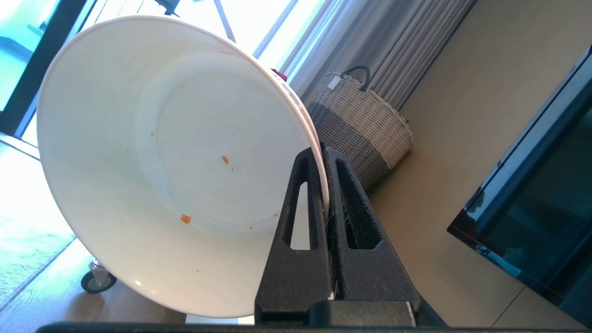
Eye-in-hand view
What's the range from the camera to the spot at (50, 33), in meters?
1.38 m.
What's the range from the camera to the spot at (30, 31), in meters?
1.38 m.
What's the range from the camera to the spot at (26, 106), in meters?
1.43 m.
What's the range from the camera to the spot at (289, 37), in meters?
1.23 m.
